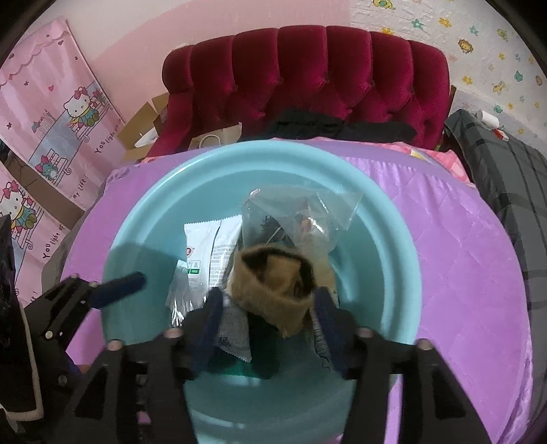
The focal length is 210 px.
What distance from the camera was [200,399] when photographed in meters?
0.12

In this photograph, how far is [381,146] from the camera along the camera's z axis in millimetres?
319

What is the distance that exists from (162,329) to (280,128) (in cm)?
65.7

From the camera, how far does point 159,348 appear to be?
0.197 ft

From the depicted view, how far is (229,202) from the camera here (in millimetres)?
236

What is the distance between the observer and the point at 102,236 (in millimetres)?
296

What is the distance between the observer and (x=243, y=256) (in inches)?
6.01

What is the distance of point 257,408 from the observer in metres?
0.12

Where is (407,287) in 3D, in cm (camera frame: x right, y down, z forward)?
(8.9, 4.2, 11.6)

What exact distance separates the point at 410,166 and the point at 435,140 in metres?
0.74

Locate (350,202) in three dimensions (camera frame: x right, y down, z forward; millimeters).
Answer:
(66, -17, 176)

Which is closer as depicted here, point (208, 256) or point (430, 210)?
point (208, 256)

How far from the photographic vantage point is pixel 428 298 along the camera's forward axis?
17.9cm

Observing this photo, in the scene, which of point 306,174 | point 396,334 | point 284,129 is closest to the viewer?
point 396,334

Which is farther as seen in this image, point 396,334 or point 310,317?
point 310,317

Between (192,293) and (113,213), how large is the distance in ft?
0.94

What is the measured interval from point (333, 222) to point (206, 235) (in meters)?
0.11

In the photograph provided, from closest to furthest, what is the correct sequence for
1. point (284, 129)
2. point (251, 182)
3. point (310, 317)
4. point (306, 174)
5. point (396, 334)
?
1. point (396, 334)
2. point (310, 317)
3. point (306, 174)
4. point (251, 182)
5. point (284, 129)

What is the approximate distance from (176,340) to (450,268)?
0.28 metres

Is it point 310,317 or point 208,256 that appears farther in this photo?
point 208,256

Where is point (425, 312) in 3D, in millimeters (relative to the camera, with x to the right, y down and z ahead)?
(167, 95, 172)

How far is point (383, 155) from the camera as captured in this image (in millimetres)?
290

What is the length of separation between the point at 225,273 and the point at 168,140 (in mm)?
795
